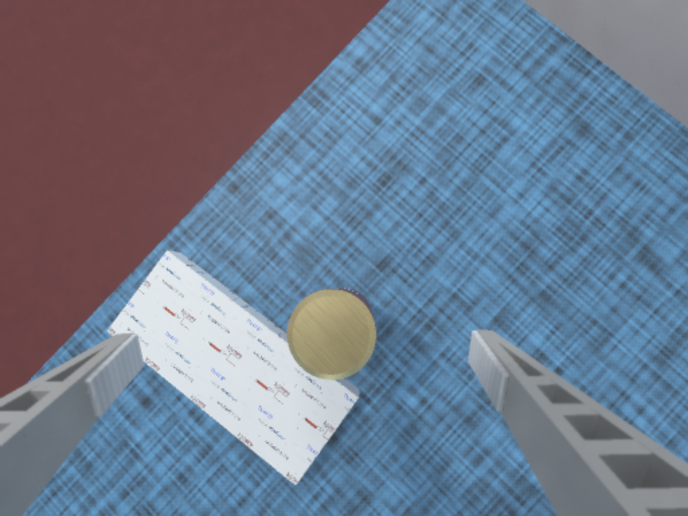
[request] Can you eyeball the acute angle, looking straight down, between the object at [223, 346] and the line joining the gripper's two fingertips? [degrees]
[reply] 36°
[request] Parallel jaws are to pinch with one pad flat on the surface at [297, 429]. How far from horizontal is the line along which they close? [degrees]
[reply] 90°
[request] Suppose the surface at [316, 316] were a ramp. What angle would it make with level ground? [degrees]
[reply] 0°
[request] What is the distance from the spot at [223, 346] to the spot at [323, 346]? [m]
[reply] 0.150 m
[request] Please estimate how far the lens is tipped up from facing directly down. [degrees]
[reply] 6°
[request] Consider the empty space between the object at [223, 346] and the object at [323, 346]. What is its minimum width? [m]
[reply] 0.020 m
